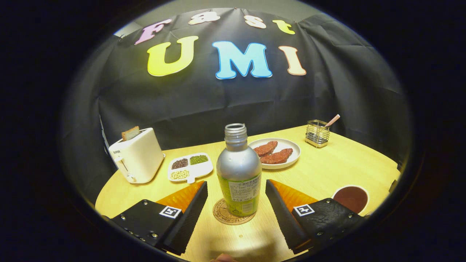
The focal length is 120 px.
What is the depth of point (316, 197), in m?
0.190
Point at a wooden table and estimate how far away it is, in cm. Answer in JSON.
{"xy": [327, 171], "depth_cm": 25.9}
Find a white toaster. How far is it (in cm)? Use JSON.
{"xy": [137, 155], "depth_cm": 24.8}
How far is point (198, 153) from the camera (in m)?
0.455
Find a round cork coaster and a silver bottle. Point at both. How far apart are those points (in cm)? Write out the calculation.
Round cork coaster: pixel (231, 218), depth ~ 17.6 cm
Silver bottle: pixel (239, 171), depth ~ 12.8 cm
Difference in the image plane ~ 13.6 cm
Depth difference = 17.6 - 12.8 = 4.8 cm
Total distance = sqrt(difference in the image plane**2 + depth difference**2) = sqrt(13.6**2 + 4.8**2) = 14.4 cm
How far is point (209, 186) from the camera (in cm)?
27.7
